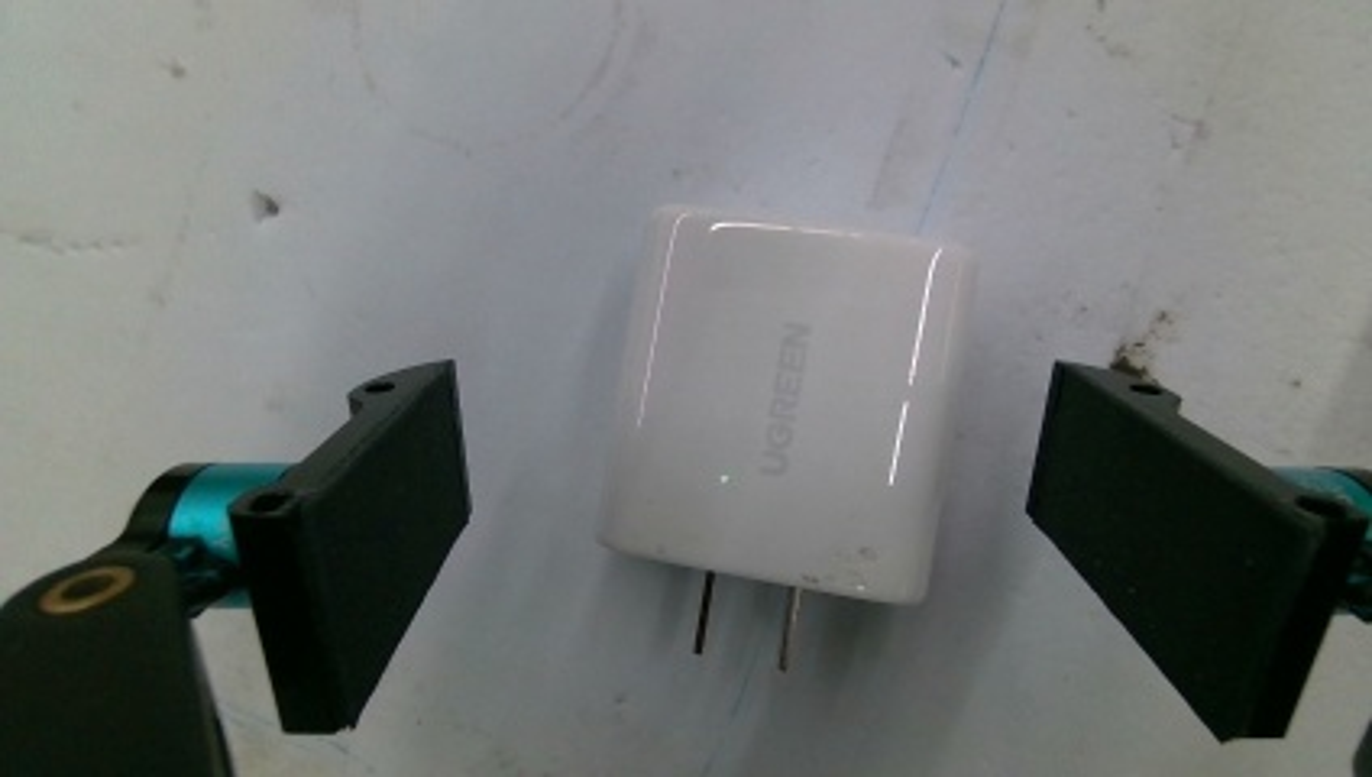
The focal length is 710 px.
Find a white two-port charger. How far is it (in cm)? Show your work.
Position in the image: (797, 328)
Edges: (761, 577), (811, 228)
Size in pixels = √((811 - 761)² + (577 - 228)²) = 353 px
Real size ≈ 4.8 cm
Distance from the camera = focal length × real size / size in pixels = 710 × 4.8 / 353 = 9.7 cm
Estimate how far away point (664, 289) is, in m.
0.098
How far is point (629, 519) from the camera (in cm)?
9.8
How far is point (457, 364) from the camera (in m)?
0.129
